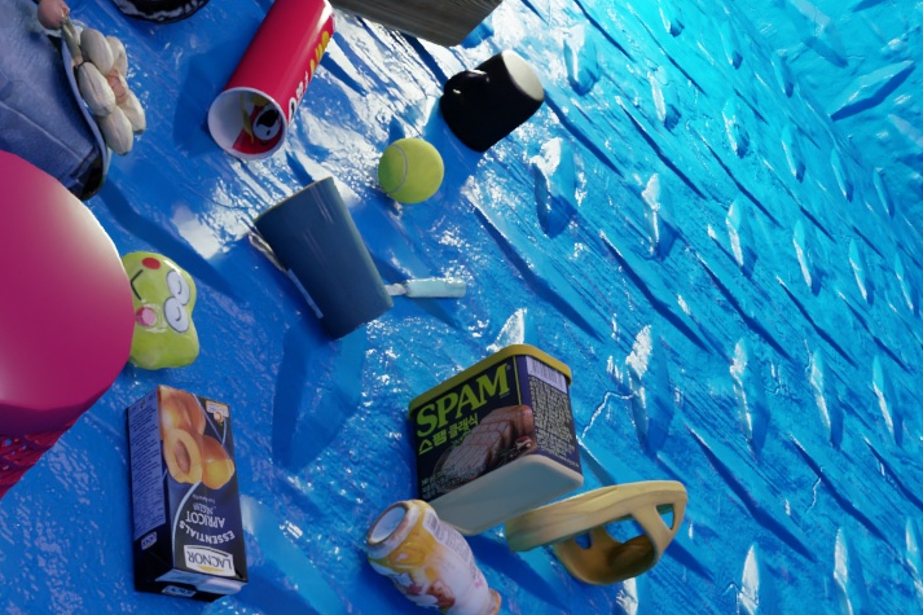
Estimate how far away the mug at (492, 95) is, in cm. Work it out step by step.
Edge pixels: (449, 128), (531, 67)
True size across the line of sight ≈ 11.7 cm
Size in the image = sqrt((531 - 449)^2 + (128 - 67)^2) = 102 px
Focal length ≈ 1190 px
Depth = focal length * true size / size in the image = 1190 * 11.7 / 102 = 136.5 cm
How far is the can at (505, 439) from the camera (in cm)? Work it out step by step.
Edge pixels: (417, 472), (571, 405)
True size across the line of sight ≈ 13.6 cm
Size in the image = sqrt((571 - 417)^2 + (472 - 405)^2) = 168 px
Depth = focal length * true size / size in the image = 1190 * 13.6 / 168 = 96.3 cm
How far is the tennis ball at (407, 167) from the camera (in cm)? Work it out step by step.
Edge pixels: (377, 171), (444, 171)
True size across the line of sight ≈ 6.7 cm
Size in the image = 444 - 377 = 67 px
Depth = focal length * true size / size in the image = 1190 * 6.7 / 67 = 119.0 cm
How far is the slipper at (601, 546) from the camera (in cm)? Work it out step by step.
Edge pixels: (509, 547), (687, 493)
True size across the line of sight ≈ 16.3 cm
Size in the image = sqrt((687 - 509)^2 + (547 - 493)^2) = 186 px
Depth = focal length * true size / size in the image = 1190 * 16.3 / 186 = 104.3 cm
